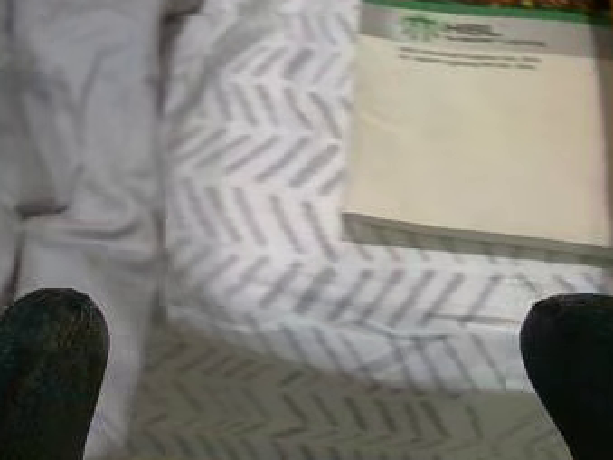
How far does the surface at (337,178) lie from the point of view of this shot, in inches?

15.7 inches

I'm trying to figure out how much farther back the surface at (572,40) is than the surface at (349,256). Any idea, in inches?

3.3 inches

What depth would a depth sensor at the camera report for the surface at (433,201), in inches?

15.3 inches

Given 8 inches, is the surface at (413,221) nearer the camera than that? Answer yes or no.

No

If I drew a straight line from the surface at (337,178) to the surface at (82,67), how long would it be, in inches?

6.7 inches

The surface at (82,67) is how far from the camera, in inches?

17.2 inches

